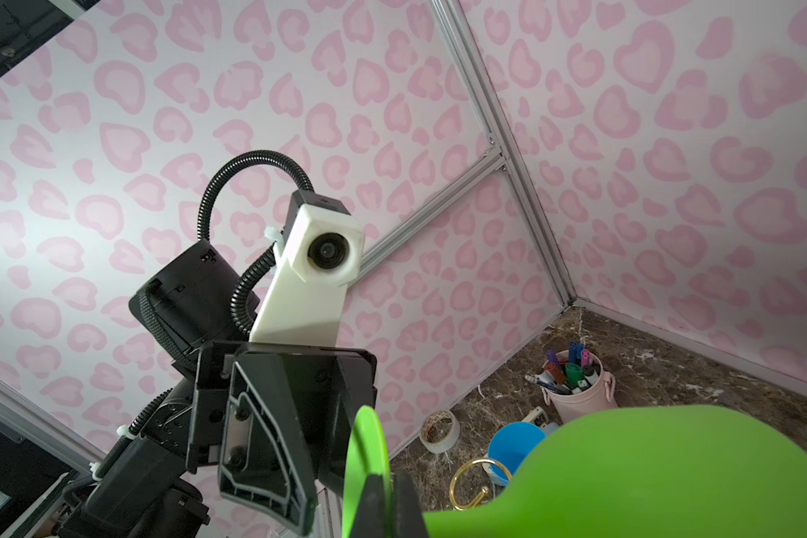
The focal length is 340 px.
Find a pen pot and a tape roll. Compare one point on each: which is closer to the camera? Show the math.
Pen pot: at (596, 399), depth ≈ 52.2 cm
Tape roll: at (439, 447), depth ≈ 72.3 cm
Depths: 52.2 < 72.3
Closer: pen pot
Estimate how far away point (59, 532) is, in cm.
34.1
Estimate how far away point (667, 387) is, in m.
0.562
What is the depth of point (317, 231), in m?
0.168
